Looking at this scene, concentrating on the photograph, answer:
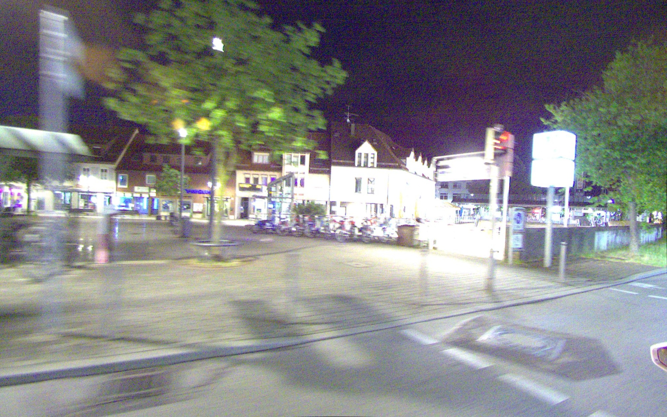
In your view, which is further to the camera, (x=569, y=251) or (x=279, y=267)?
(x=569, y=251)

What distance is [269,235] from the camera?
16771 millimetres

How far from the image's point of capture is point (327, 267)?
8285mm

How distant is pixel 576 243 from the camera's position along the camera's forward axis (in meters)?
13.2

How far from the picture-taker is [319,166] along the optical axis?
4547cm

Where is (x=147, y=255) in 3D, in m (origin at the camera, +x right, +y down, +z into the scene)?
(-4.94, 1.11, 8.98)

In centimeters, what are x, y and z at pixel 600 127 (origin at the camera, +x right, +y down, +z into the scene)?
(943, -288, 1218)

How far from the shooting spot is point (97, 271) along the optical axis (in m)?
6.57

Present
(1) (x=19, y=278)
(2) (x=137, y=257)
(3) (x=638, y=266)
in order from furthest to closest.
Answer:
(3) (x=638, y=266), (2) (x=137, y=257), (1) (x=19, y=278)

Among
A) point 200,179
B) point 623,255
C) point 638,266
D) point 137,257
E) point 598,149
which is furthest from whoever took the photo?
point 200,179

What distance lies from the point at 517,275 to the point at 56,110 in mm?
8926

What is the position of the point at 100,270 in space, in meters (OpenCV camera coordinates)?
(-4.64, 1.12, 6.74)

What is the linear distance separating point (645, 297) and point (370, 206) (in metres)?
41.9

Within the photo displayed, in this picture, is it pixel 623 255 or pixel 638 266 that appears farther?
pixel 623 255

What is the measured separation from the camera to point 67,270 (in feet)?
21.5

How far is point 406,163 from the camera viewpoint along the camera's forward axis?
4761cm

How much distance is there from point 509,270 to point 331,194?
120ft

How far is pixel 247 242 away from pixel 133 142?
139 ft

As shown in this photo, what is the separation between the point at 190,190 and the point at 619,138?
43111mm

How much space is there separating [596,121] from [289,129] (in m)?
11.3

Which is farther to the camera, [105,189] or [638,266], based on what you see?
[105,189]

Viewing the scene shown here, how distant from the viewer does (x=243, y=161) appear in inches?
1772

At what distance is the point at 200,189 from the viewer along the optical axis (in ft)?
145
